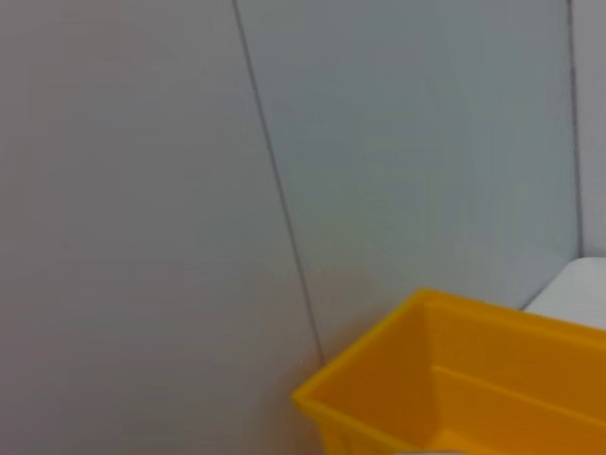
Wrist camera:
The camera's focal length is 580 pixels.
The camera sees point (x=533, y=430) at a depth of 38.5 cm.
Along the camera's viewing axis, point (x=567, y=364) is 35.2 cm out.
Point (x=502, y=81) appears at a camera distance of 51.0 cm.
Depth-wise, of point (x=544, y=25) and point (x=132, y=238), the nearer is point (x=132, y=238).
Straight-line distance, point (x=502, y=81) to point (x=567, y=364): 26.4 cm.
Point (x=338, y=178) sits 38.5 cm from the camera.
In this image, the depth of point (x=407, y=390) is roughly 40.8 cm.
